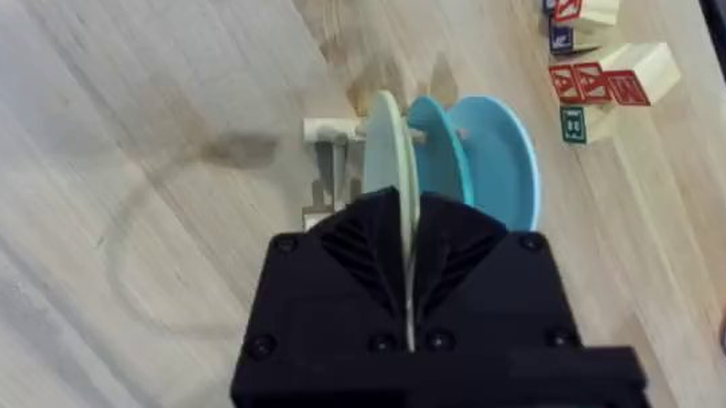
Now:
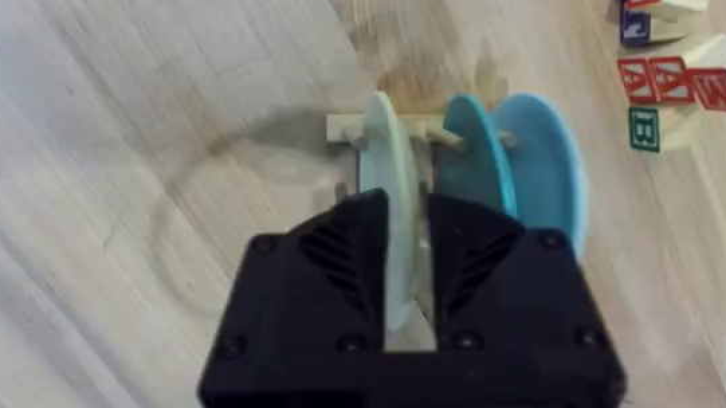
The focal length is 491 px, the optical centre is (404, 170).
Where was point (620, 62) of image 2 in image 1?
[551, 68]
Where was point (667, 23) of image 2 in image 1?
[586, 35]
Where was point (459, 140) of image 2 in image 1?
[420, 134]
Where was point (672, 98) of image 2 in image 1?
[594, 97]
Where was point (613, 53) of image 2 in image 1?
[545, 60]
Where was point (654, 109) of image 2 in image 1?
[580, 107]
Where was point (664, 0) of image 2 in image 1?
[582, 16]
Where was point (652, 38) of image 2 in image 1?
[575, 47]
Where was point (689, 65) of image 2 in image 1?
[604, 68]
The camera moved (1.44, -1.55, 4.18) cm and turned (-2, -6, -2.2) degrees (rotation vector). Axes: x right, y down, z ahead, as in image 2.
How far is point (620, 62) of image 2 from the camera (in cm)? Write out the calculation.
In image 1: (551, 68)
Lens distortion: small
Corrected for the turn = (551, 68) rotated by (2, 6, 2.2) degrees = (615, 53)
Parallax in y = 53 - 62 = -9 px, too small to triangulate
Depth ~ 32.9 cm
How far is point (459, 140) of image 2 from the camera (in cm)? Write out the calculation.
In image 1: (420, 134)
Lens distortion: small
Corrected for the turn = (420, 134) rotated by (2, 6, 2.2) degrees = (474, 118)
Parallax in y = 118 - 140 = -22 px
Pixels from centre = 118 - 170 = -52 px
Depth = (focal length * move down - pixels from centre * move ahead) / parallax = (491 * (-1.55) - (-52) * 4.18) / (-22) = (-761.05 - (-217.36)) / (-22) = -543.69 / (-22) = 24.7 cm
